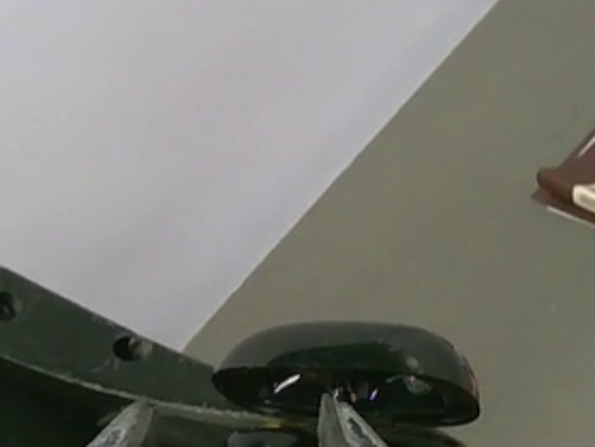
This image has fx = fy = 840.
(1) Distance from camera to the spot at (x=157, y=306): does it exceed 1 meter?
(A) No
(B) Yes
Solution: A
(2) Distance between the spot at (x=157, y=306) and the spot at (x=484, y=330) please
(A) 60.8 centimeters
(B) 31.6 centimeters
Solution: B
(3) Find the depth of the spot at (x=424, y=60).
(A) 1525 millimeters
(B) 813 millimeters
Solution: B
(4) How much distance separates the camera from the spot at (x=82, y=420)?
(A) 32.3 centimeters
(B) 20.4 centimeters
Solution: B
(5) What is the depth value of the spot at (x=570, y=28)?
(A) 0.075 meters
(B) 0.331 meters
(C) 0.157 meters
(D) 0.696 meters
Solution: D
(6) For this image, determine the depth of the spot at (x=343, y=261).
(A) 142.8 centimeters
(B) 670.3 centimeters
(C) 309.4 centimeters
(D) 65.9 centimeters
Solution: D
